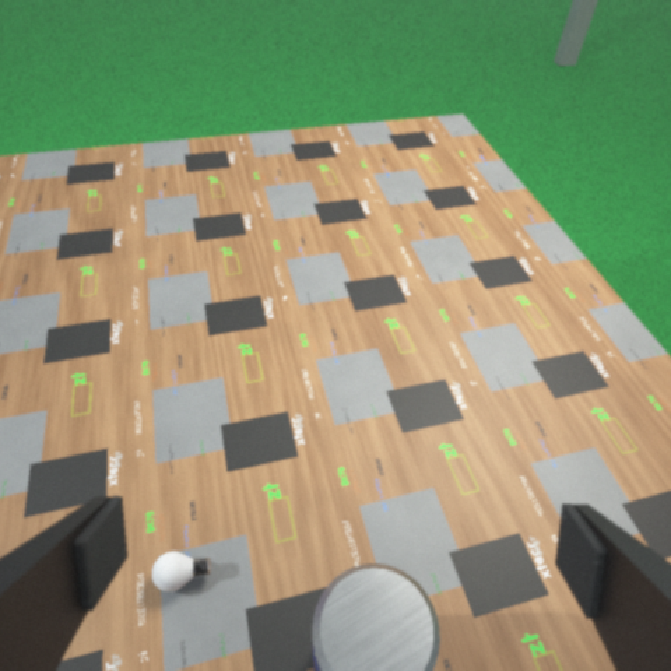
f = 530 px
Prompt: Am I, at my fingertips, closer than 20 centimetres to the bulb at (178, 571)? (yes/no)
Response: No.

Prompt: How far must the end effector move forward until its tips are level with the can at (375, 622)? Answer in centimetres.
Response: Approximately 11.7 centimetres.

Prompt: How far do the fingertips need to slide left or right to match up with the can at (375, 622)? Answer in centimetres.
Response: 1.4 centimetres right.

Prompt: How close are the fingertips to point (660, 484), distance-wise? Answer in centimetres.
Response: Approximately 44.3 centimetres.

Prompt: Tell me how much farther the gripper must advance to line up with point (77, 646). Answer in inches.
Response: Approximately 7.5 inches.

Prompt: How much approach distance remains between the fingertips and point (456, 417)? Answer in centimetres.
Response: Approximately 35.7 centimetres.

